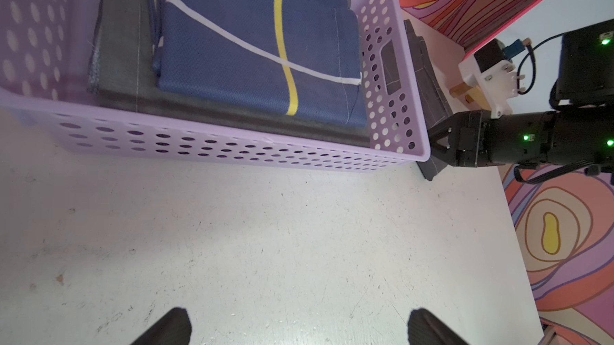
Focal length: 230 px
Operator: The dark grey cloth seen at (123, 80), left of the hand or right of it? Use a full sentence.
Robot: Relative to the end effector, the dark grey cloth seen at (123, 80) falls on the left.
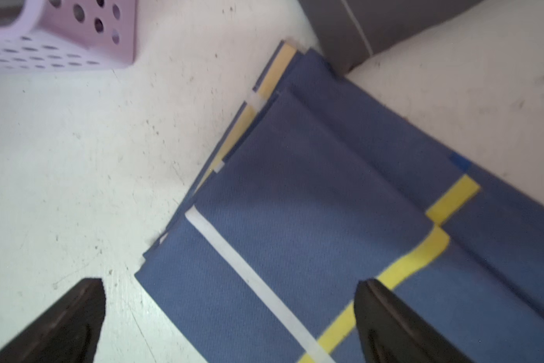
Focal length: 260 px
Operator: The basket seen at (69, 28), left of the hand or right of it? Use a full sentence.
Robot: Relative to the end effector, the basket seen at (69, 28) falls on the left.
